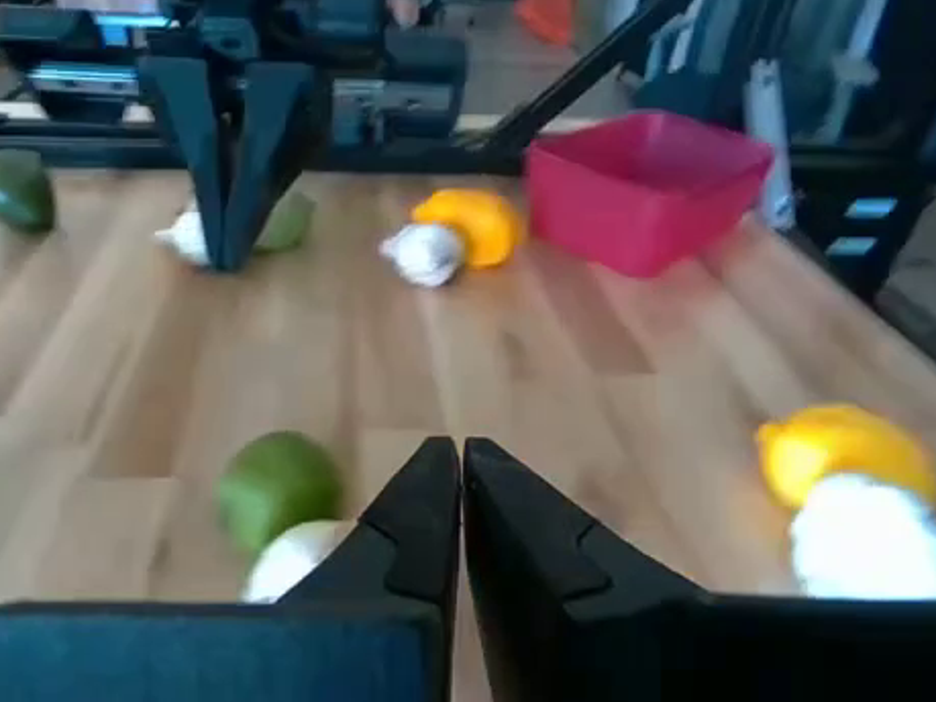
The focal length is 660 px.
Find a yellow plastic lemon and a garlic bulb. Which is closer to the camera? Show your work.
Yellow plastic lemon: at (833, 439), depth ≈ 28.6 cm
Garlic bulb: at (425, 249), depth ≈ 42.7 cm
Depths: 28.6 < 42.7
Closer to the camera: yellow plastic lemon
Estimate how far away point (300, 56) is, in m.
0.258
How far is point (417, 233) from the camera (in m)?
0.434
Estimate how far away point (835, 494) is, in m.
0.257
